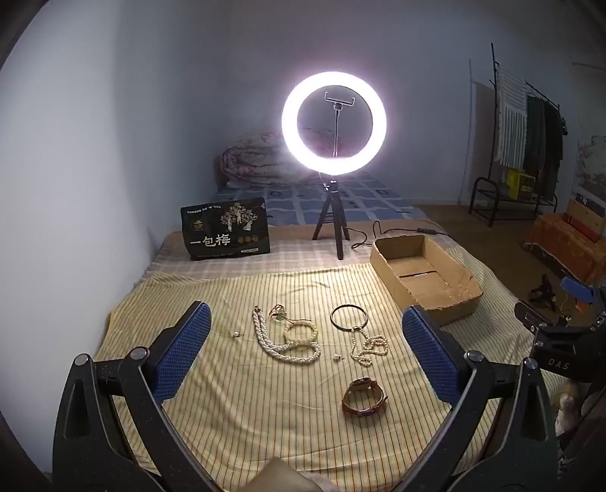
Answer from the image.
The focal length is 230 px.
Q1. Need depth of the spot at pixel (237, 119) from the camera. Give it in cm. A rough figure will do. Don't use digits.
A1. one hundred fifty centimetres

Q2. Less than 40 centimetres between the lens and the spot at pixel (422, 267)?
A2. no

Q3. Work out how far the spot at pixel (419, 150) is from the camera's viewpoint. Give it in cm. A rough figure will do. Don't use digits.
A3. one hundred seventy-seven centimetres

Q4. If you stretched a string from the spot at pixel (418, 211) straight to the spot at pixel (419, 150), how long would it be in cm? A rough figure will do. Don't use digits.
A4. one hundred sixteen centimetres

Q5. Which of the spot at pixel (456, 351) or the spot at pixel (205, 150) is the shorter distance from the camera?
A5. the spot at pixel (456, 351)

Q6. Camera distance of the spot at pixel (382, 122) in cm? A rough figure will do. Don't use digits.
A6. fifty-one centimetres

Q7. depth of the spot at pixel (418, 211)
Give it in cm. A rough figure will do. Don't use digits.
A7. ninety-six centimetres

